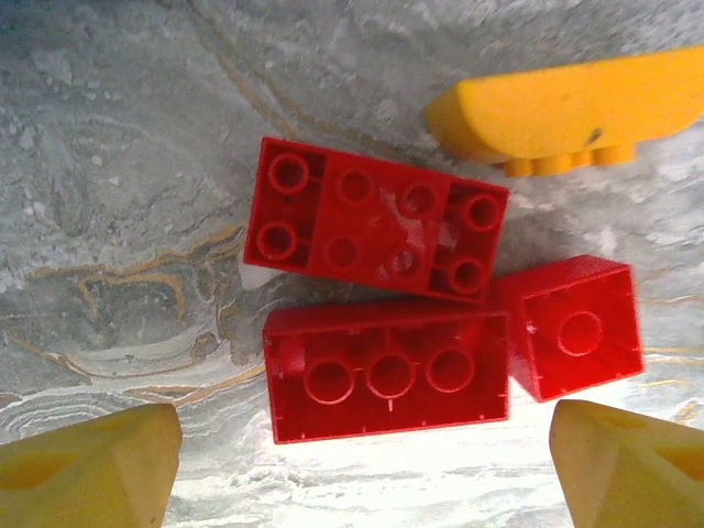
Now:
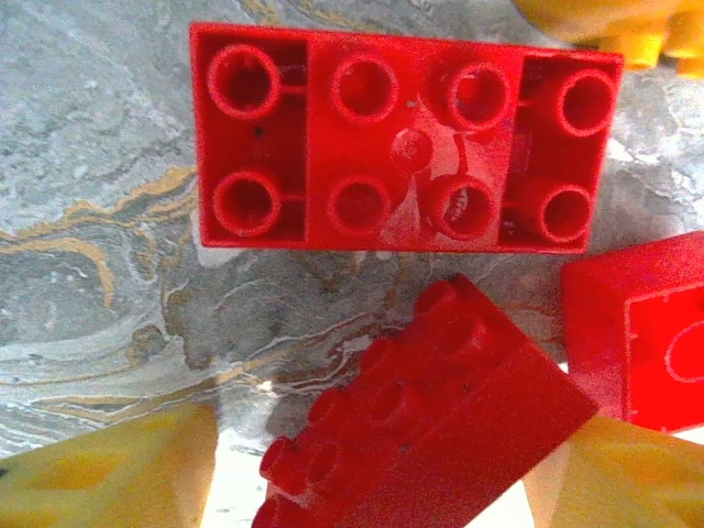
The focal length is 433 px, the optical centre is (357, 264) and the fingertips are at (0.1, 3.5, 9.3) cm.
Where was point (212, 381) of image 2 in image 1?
[249, 373]
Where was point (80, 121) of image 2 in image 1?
[170, 197]
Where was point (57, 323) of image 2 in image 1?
[145, 332]
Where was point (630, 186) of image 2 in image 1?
[536, 225]
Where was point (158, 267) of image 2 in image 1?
[215, 291]
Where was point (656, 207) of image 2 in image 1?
[556, 239]
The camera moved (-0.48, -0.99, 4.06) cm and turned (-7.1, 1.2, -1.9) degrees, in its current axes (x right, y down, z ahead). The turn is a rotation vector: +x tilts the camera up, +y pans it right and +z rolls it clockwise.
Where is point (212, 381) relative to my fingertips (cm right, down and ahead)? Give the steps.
Same point in image 1: (249, 373)
Lens distortion: small
Without the rotation = (249, 373) rotated by (7.1, -1.2, 1.9) degrees = (239, 314)
Disparity in y = 314 - 381 = -67 px
Pixels from centre = 314 - 264 = 50 px
Depth = (focal length * move down - pixels from centre * move ahead) / disparity = (433 * (-0.99) - 50 * 4.06) / (-67) = (-428.67 - 203) / (-67) = -631.67 / (-67) = 9.4 cm
Right of the camera = (x - centre x) * depth / focal length = (212 - 357) * 9.4 / 433 = -3.1 cm
Down from the camera = (y - centre y) * depth / focal length = (381 - 264) * 9.4 / 433 = 2.5 cm
From the fingertips = (right, down, depth) - fingertips = (-3.1, 2.5, 9.4) - (0.1, 3.5, 9.3) = (-3.2, -1.0, 0.1) cm
Between the fingers? maybe
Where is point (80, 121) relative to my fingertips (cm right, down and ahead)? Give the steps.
Same point in image 1: (170, 197)
Lens distortion: small
Without the rotation = (170, 197) rotated by (7.1, -1.2, 1.9) degrees = (157, 133)
Disparity in x = 157 - 80 = 77 px
Pixels from centre = 157 - 357 = -200 px
Depth = (focal length * move right - pixels from centre * move ahead) / disparity = (433 * (-0.48) - (-200) * 4.06) / 77 = (-207.84 - (-812)) / 77 = 604.16 / 77 = 7.8 cm
Right of the camera = (x - centre x) * depth / focal length = (80 - 357) * 7.8 / 433 = -5.0 cm
Down from the camera = (y - centre y) * depth / focal length = (121 - 264) * 7.8 / 433 = -2.6 cm
From the fingertips = (right, down, depth) - fingertips = (-5.0, -2.6, 7.8) - (0.1, 3.5, 9.3) = (-5.1, -6.1, -1.5) cm
Between the fingers? no
